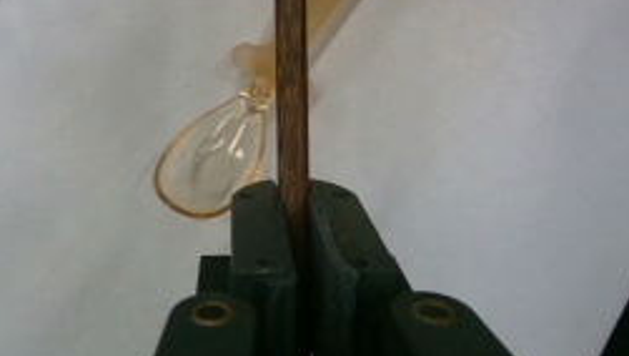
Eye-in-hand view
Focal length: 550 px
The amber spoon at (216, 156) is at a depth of 7 inches.
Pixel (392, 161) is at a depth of 7 inches.
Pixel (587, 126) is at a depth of 7 inches.
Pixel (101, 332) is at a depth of 6 inches.
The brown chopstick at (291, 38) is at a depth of 4 inches.
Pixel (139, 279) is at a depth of 6 inches.
